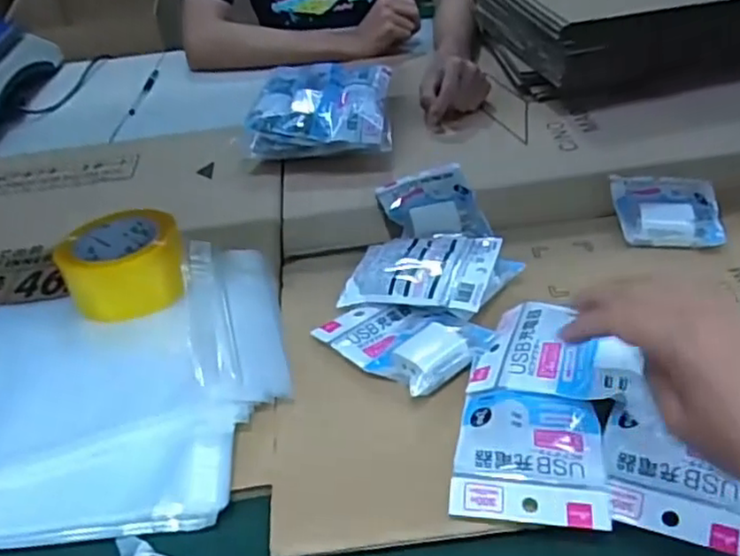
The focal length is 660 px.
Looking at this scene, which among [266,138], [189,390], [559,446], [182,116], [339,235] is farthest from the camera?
[182,116]

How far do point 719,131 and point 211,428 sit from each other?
65.7 cm

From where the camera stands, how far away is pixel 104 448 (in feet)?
1.579

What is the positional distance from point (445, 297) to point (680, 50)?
597 mm

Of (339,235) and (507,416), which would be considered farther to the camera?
(339,235)

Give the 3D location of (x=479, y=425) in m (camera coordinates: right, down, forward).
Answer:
(0.074, 0.100, 0.451)

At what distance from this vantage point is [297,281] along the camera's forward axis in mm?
638

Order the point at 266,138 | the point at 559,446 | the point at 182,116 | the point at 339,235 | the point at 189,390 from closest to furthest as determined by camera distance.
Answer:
1. the point at 559,446
2. the point at 189,390
3. the point at 339,235
4. the point at 266,138
5. the point at 182,116

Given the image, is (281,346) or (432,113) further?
(432,113)

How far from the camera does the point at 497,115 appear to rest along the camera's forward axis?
83.7cm

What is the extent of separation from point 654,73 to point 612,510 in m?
0.705

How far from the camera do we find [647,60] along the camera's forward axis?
2.965 ft

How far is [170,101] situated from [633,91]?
66.9 centimetres

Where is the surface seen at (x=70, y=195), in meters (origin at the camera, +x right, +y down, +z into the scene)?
(-0.363, -0.100, 0.804)

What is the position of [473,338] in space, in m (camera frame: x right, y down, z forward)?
(0.081, 0.048, 0.525)

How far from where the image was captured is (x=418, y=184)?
0.691m

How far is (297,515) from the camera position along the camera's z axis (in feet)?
1.443

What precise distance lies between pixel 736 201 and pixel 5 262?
74.6 cm

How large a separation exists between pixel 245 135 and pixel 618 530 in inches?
22.93

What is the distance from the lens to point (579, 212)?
671 mm

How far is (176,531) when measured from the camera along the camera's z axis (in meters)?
0.446

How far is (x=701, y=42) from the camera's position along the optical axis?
889 millimetres

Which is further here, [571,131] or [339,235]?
[571,131]
